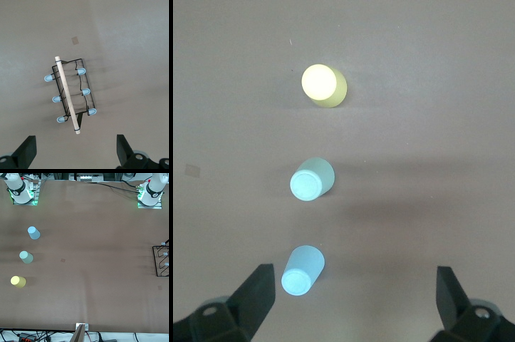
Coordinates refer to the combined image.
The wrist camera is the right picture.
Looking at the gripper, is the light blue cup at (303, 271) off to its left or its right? Left!
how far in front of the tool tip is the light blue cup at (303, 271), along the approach 12.4 inches.
